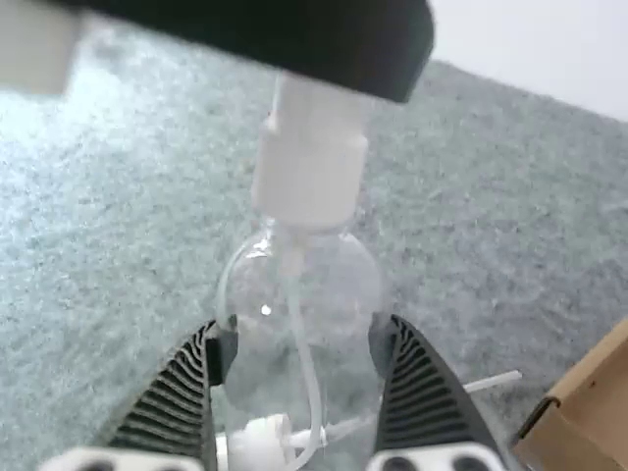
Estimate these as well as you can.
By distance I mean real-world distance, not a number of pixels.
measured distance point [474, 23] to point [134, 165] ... 36.8 centimeters.
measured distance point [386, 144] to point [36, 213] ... 29.0 centimeters.
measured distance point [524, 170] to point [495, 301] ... 15.2 centimeters.
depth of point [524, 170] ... 39.1 centimeters.
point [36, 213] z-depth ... 32.3 centimeters.
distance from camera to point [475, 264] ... 31.8 centimeters.
